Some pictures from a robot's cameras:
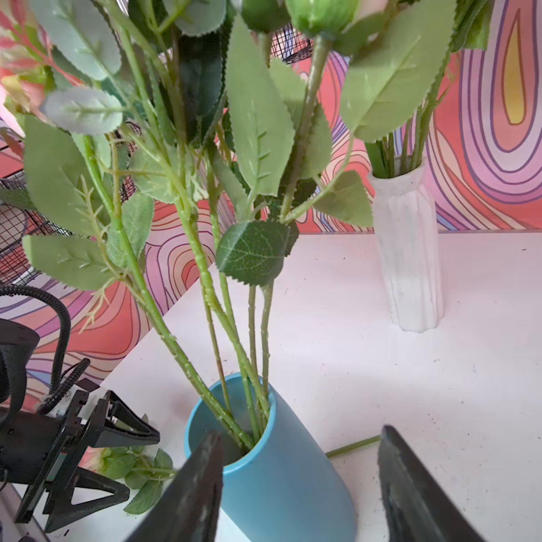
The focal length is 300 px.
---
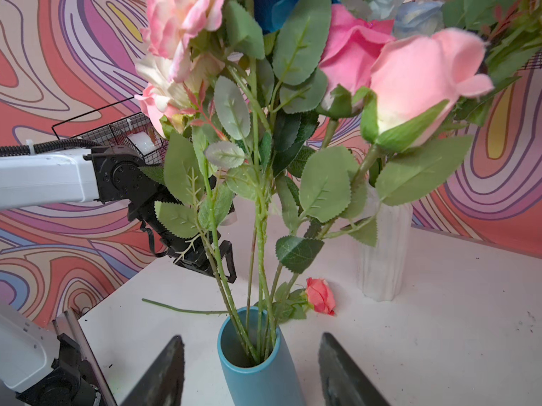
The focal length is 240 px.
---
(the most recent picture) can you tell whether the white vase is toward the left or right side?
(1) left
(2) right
(2) right
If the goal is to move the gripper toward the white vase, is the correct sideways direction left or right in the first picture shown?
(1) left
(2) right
(2) right
